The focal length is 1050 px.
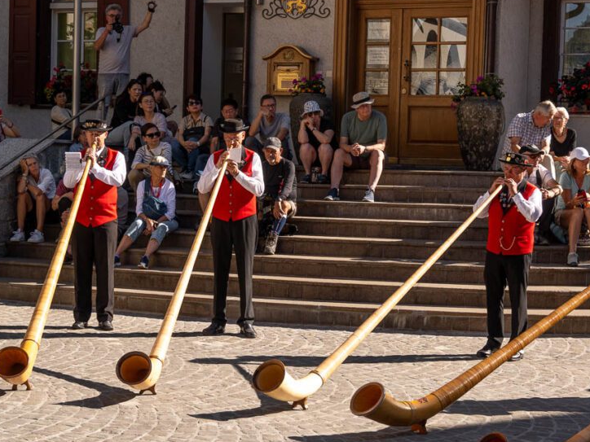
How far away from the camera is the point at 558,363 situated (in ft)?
26.0

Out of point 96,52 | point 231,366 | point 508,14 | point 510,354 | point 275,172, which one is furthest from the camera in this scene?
point 96,52

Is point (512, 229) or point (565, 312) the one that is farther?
point (512, 229)

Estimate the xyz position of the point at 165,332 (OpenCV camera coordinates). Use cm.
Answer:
(-82, 71, 668)

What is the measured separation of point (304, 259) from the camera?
1076cm

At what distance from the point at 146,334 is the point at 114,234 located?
3.17 feet

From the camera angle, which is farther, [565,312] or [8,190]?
[8,190]

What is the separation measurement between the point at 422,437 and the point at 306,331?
355 cm

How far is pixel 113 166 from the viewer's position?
9207 mm

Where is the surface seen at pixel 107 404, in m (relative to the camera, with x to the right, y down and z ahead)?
(-1.14, 1.11, 6.42)

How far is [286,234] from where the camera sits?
11272mm

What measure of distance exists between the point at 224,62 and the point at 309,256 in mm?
6756

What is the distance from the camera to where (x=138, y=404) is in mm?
6405

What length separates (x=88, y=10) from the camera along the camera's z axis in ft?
55.5

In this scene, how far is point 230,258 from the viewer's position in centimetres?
921

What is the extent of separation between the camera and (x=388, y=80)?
14.3 metres

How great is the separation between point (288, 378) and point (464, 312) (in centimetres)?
395

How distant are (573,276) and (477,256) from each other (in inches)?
40.8

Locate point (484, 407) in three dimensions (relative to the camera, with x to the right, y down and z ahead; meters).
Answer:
(1.17, 1.15, 6.50)

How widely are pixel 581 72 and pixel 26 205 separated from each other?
7427mm

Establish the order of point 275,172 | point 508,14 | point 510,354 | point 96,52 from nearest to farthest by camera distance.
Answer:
point 510,354 → point 275,172 → point 508,14 → point 96,52

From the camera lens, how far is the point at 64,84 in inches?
654
